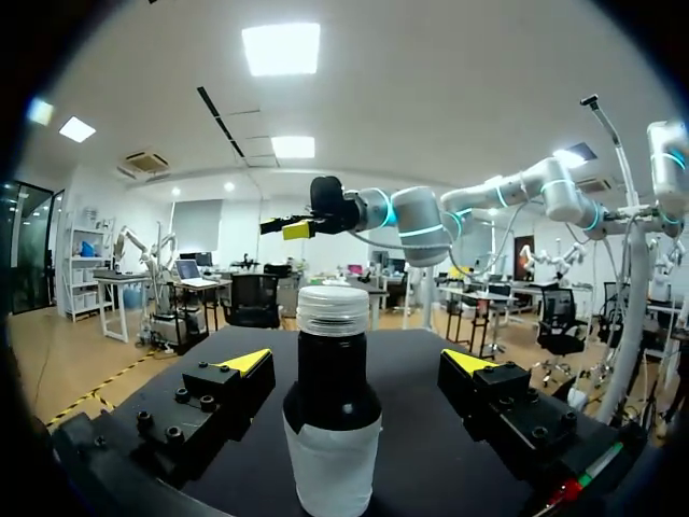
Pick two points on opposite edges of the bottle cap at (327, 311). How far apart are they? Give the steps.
Actual size: about 3.4 cm
Opposite edges: (297, 311), (367, 311)
Size in pixels = 367 - 297 = 70 px
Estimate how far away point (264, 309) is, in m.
1.95
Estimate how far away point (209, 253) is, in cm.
378.8
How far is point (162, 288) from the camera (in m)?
1.91
